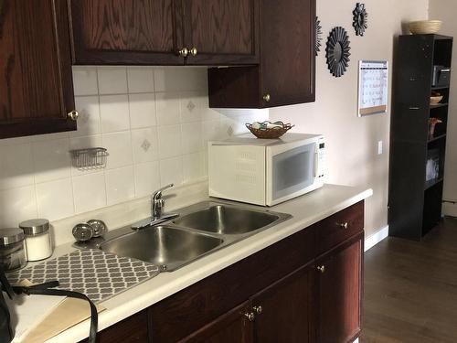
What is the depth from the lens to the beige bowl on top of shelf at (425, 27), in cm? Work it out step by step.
Edges: (408, 27), (441, 26)
Real size parallel to the image plane ~ 28.0 cm
Size in the image = sqrt((441 - 408)**2 + (27 - 26)**2) = 33 px
Focal length ~ 480 px
Depth = focal length * real size / size in the image = 480 * 28.0 / 33 = 407.3 cm
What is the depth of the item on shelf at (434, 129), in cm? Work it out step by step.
Edges: (439, 118), (429, 138)
Real size parallel to the image plane ~ 20.4 cm
Size in the image = sqrt((439 - 429)**2 + (138 - 118)**2) = 22 px
Depth = focal length * real size / size in the image = 480 * 20.4 / 22 = 445.1 cm
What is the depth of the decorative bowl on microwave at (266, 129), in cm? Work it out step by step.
Edges: (245, 126), (293, 125)
Real size parallel to the image plane ~ 23.9 cm
Size in the image = sqrt((293 - 245)**2 + (126 - 125)**2) = 48 px
Depth = focal length * real size / size in the image = 480 * 23.9 / 48 = 239.0 cm
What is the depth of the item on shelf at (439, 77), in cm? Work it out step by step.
Edges: (441, 65), (441, 86)
Real size parallel to the image plane ~ 18.8 cm
Size in the image = 86 - 65 = 21 px
Depth = focal length * real size / size in the image = 480 * 18.8 / 21 = 429.7 cm
